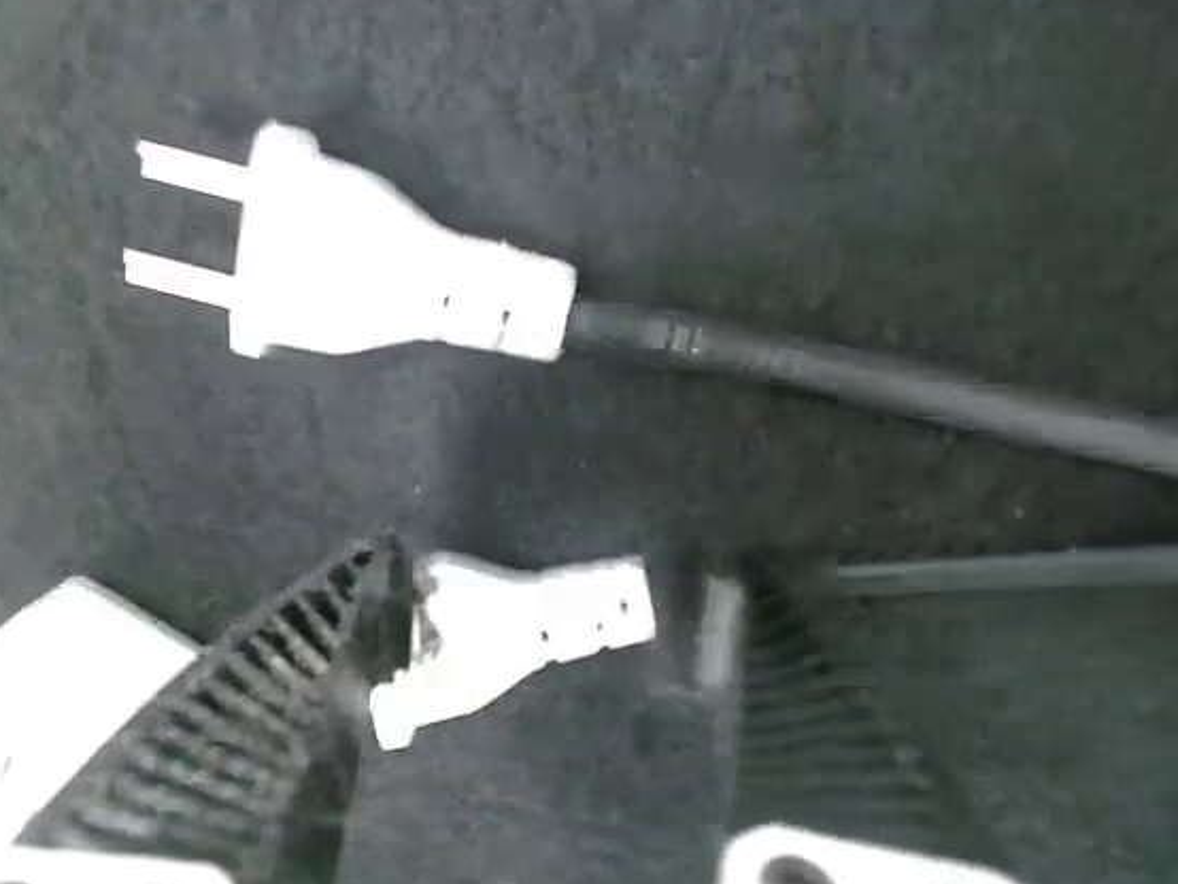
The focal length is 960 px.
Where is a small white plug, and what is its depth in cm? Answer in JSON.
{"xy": [522, 627], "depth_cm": 13.5}
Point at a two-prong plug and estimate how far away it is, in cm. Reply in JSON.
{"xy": [349, 277], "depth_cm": 12.3}
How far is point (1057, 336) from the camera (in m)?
0.111
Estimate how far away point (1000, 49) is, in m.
0.104
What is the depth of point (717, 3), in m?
0.108
